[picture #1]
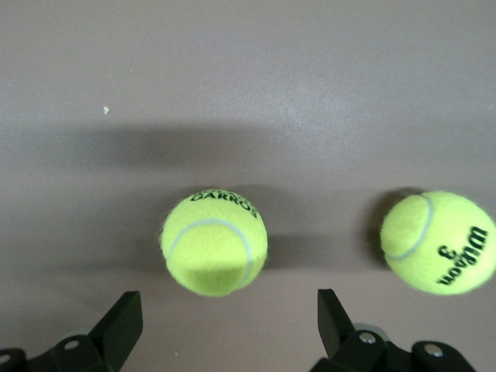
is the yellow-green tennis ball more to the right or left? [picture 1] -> Right.
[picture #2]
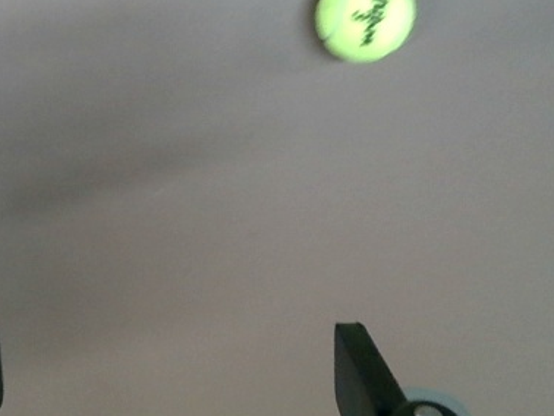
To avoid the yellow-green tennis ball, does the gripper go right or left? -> Left.
